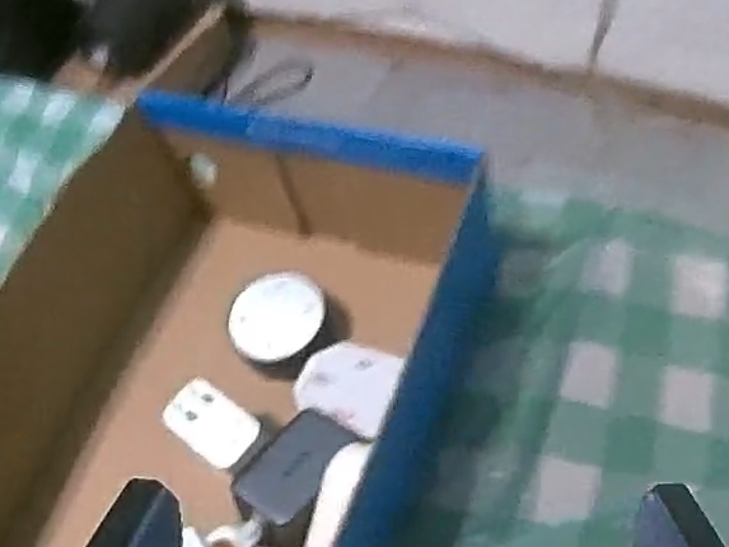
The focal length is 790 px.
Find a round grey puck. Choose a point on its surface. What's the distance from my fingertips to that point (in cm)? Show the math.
Where the fingertips would meet: at (413, 514), depth ≈ 12.9 cm
Round grey puck: at (277, 317), depth ≈ 46.2 cm
Forward = object depth - fingertip depth = 46.2 - 12.9 = 33.3 cm
Right of the fingertips ≈ -7.8 cm
Down from the fingertips ≈ -2.5 cm
Total distance = sqrt(forward^2 + right^2 + down^2) = sqrt(33.3^2 + (-7.8)^2 + (-2.5)^2) = 34.3 cm
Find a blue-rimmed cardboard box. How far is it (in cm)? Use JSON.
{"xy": [428, 365], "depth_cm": 37.5}
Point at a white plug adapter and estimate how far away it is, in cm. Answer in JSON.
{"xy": [211, 422], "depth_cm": 39.5}
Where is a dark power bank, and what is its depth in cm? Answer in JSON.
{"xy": [294, 467], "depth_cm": 39.2}
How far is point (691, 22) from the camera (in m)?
0.93
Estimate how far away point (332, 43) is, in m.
1.22
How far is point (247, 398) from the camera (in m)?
0.47
